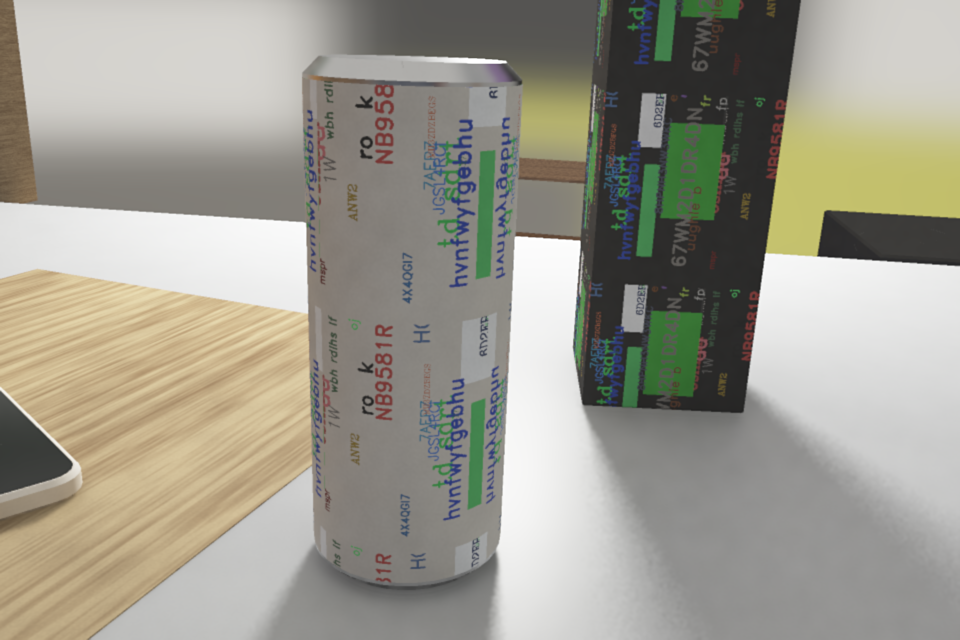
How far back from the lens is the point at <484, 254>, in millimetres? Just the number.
207

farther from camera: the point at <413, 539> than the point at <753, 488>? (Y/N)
N

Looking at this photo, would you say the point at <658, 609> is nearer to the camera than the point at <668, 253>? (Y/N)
Y

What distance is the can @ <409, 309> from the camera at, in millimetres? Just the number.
203

